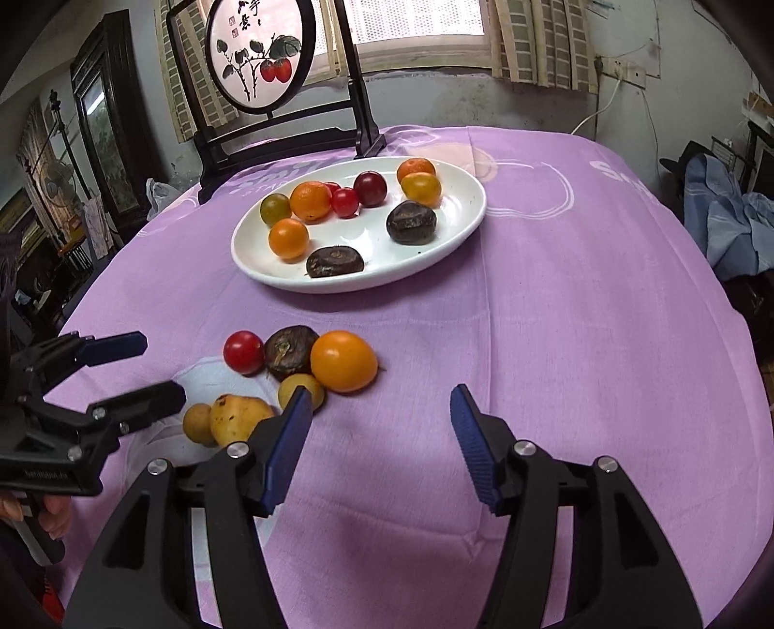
Suppose the dark fruit at column 412, row 221 stays put and the red tomato at column 243, row 350 gets nudged away from it. Seen from the camera, does the red tomato at column 243, row 350 slide right or left?
(1) right (2) left
Answer:
(2) left
If the camera photo were rotated 360 degrees, which side of the dark fruit at column 412, row 221 would the red tomato at column 243, row 350 appear on: right or left?
(1) right (2) left
Answer:
(2) left
If y coordinates were measured upward from the bottom edge of the photo, which of the red tomato at column 243, row 350 or the dark fruit at column 412, row 221 would have the larger y?
(1) the red tomato (2) the dark fruit
Answer:
(2) the dark fruit
